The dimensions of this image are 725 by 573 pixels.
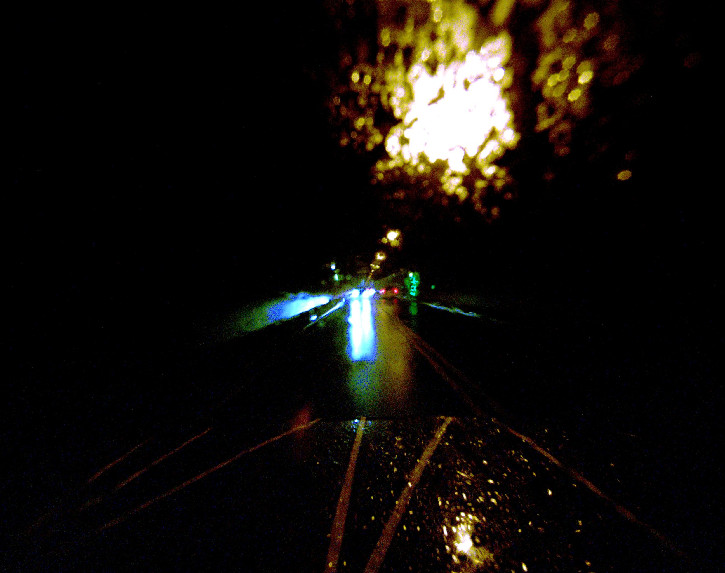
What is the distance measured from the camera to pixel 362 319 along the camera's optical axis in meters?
13.2

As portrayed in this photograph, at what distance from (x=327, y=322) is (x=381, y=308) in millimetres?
8735

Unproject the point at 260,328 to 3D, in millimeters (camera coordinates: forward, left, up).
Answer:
(8697, 3538, -1351)

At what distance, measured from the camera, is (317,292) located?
2058 centimetres

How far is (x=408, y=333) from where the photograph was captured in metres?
9.07

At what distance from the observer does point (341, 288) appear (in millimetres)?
42638

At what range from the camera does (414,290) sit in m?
34.3

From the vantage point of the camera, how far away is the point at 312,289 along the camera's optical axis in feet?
59.7

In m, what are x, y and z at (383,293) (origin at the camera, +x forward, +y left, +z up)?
(32.51, -2.51, -0.47)

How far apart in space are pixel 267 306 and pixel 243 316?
1902mm

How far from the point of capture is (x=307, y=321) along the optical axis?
11.8m

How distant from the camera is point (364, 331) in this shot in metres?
9.62

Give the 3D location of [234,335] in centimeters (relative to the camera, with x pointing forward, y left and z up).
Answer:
(699, 356, -125)

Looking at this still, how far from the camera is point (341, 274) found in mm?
39673
